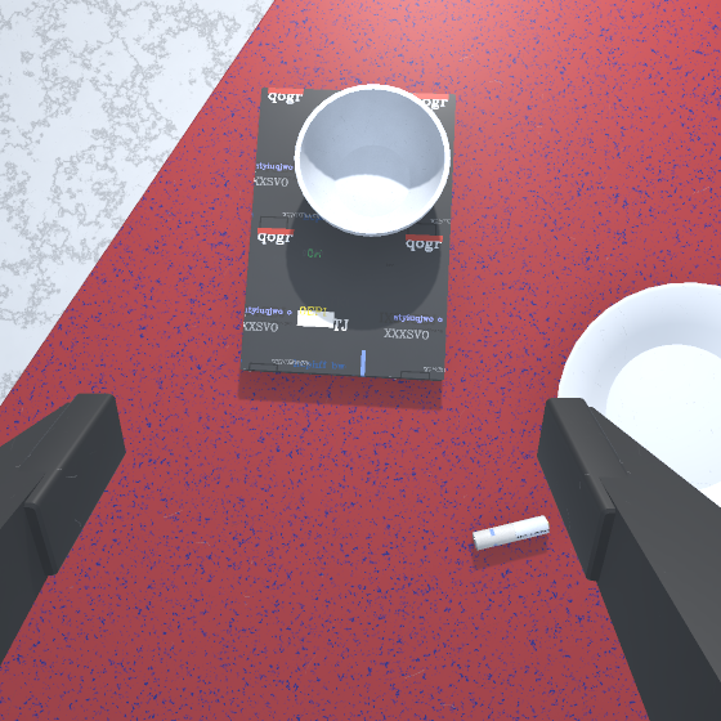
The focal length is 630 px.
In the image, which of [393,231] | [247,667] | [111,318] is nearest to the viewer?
[393,231]

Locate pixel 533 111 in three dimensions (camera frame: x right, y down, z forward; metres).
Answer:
(0.112, -0.162, 0.408)

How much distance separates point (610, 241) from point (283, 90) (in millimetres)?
229

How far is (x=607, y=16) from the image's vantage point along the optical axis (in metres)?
0.41

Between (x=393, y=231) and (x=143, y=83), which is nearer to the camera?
(x=393, y=231)

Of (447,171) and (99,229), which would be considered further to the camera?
(99,229)

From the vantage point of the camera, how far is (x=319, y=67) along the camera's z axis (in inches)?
16.35

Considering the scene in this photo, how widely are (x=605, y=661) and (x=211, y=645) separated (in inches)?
9.20

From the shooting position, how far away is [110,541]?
1.265 feet

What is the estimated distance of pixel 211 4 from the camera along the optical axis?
122.4cm

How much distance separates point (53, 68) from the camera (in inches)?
47.99

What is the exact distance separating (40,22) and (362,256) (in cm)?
121.0

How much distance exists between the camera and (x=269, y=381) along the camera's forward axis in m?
0.39

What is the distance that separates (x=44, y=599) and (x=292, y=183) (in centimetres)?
29.8

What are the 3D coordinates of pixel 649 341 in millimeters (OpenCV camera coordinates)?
(176, -11, 383)

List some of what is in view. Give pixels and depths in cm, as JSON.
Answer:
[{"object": "bowl", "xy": [372, 160], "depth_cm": 38.9}, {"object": "battery", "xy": [511, 532], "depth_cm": 36.9}, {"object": "plate", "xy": [658, 376], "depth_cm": 38.3}, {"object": "book", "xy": [337, 276], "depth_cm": 38.6}]

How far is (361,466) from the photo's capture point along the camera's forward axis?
1.266 ft

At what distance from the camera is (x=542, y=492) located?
15.00 inches
